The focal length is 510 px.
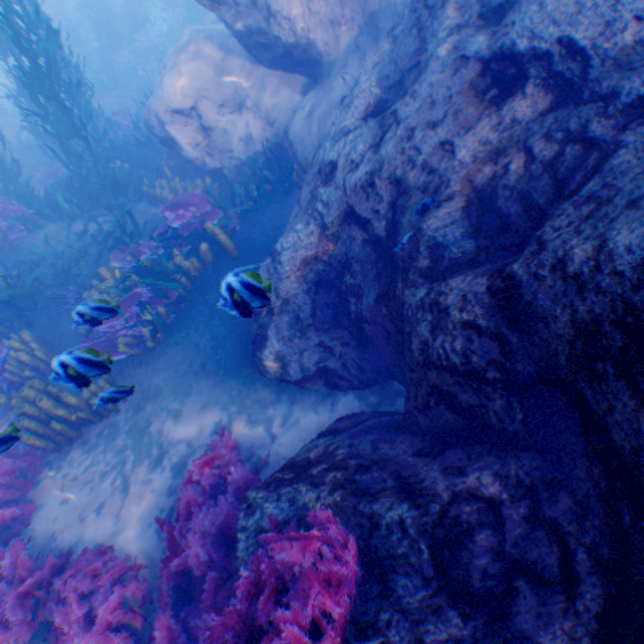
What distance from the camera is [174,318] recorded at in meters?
8.31

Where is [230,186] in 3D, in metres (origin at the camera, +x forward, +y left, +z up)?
(10.50, 1.85, 2.81)

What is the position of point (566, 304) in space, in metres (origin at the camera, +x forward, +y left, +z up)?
(3.31, -1.62, 0.12)

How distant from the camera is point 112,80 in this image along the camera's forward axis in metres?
20.2

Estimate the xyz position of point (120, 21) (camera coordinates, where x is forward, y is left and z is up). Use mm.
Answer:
(23048, 9071, 13625)

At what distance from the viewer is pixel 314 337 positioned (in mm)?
6659

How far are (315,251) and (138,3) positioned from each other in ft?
71.0

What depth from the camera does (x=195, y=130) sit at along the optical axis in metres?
10.6

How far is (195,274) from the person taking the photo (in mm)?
8656

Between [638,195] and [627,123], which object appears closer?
[638,195]

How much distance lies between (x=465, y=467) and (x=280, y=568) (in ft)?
5.42

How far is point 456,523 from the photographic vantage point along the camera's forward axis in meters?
3.95

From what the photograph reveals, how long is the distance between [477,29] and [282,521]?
5.65 m

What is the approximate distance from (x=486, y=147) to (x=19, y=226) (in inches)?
400

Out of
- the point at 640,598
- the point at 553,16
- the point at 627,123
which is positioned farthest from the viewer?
the point at 553,16

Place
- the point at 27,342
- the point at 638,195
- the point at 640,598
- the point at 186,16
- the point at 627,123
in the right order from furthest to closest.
1. the point at 186,16
2. the point at 27,342
3. the point at 627,123
4. the point at 638,195
5. the point at 640,598

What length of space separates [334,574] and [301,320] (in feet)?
11.7

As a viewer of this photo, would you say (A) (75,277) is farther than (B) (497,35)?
Yes

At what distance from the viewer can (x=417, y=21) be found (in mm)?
6670

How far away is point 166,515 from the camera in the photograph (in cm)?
600

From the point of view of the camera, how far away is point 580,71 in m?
4.52

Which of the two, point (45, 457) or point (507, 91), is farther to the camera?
point (45, 457)

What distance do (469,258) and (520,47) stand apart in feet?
7.29
